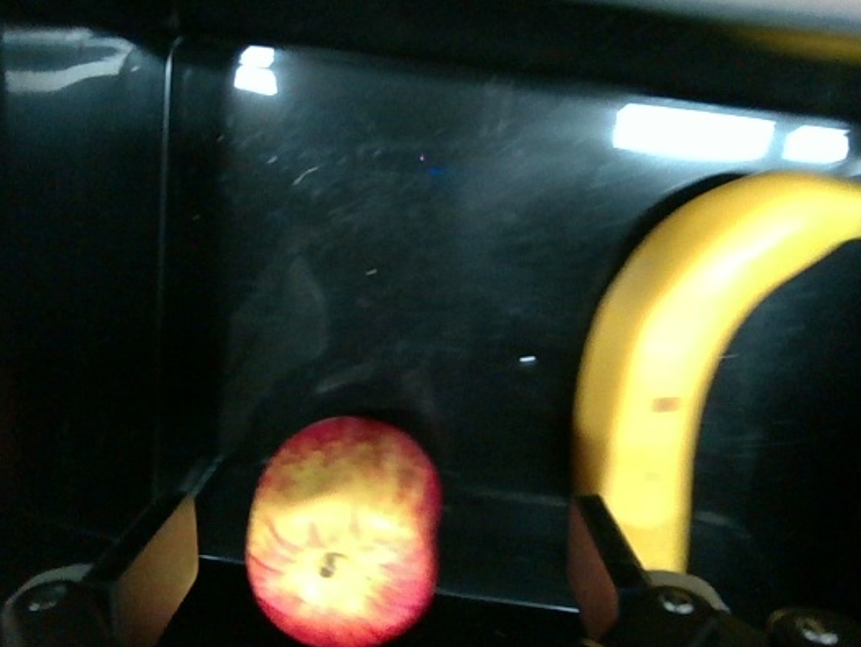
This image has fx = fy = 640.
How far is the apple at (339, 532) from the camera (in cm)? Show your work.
Real span: about 6.1 cm
Endpoints: (248, 528), (435, 538)
Span in pixels = sqrt((435 - 248)^2 + (538 - 528)^2) = 187 px
Distance from the camera = focal length * real span / span in pixels = 640 * 6.1 / 187 = 20.9 cm
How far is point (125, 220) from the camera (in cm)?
22.7
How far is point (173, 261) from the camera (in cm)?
25.1
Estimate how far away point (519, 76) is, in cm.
22.8
